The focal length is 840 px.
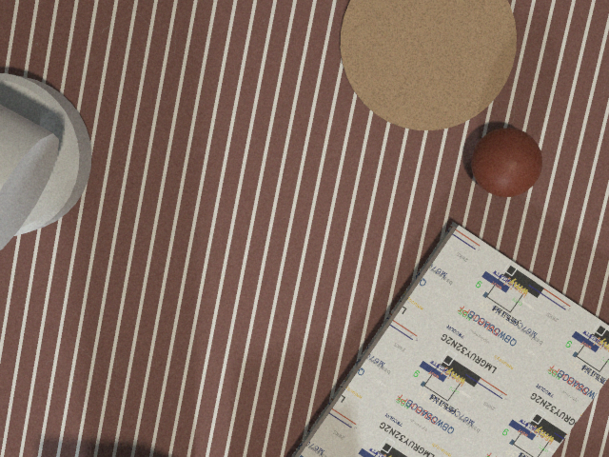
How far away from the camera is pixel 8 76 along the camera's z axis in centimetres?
46.5

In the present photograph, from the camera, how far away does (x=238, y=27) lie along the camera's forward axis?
19.39 inches

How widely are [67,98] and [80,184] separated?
5.5 centimetres

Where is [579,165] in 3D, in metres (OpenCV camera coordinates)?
(0.165, -0.038, 0.500)

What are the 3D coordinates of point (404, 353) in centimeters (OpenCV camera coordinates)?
(5.9, 7.4, 49.4)

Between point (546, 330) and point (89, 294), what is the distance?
0.28 m

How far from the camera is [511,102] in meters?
0.50

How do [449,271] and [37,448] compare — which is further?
[37,448]

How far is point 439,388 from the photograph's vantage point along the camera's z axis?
0.50 metres

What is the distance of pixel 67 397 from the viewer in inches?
20.41

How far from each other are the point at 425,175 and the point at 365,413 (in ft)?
0.48

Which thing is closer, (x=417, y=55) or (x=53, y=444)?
(x=417, y=55)

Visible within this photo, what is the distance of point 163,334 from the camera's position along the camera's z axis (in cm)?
51.4

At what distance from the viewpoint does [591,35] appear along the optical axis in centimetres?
49.2

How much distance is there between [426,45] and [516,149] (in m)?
0.08

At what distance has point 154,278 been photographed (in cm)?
51.0
